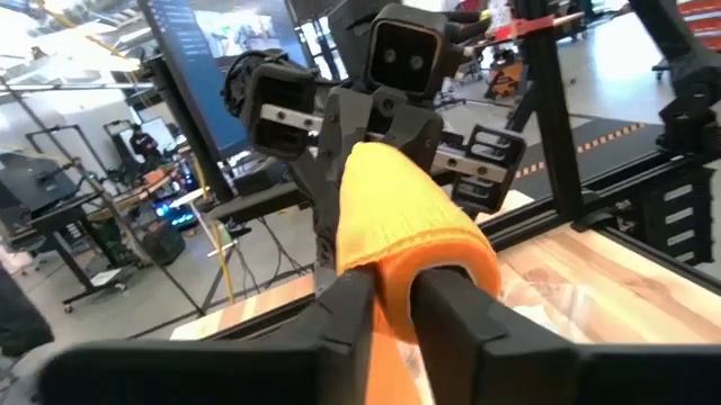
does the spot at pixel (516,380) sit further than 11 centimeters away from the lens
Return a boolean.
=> False
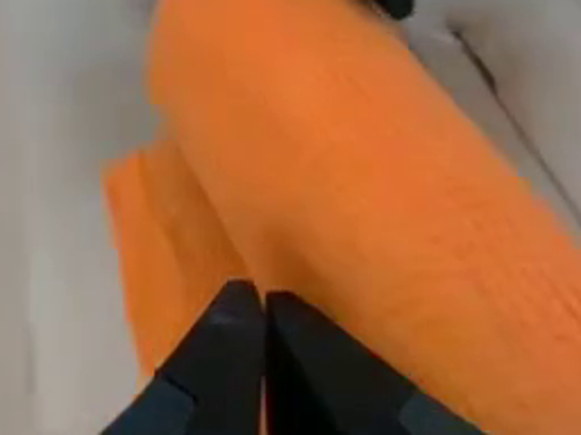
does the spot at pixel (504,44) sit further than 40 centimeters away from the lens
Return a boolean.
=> False
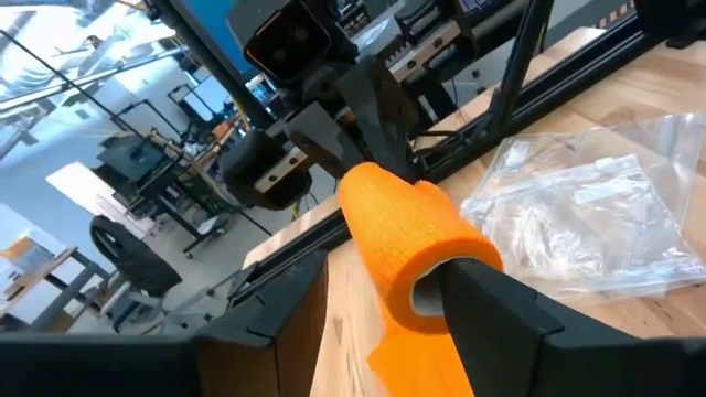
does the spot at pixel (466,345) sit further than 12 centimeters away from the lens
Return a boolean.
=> False
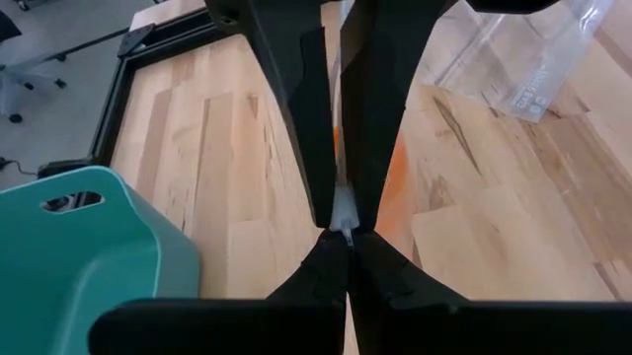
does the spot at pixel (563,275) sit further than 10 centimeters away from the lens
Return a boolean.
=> True
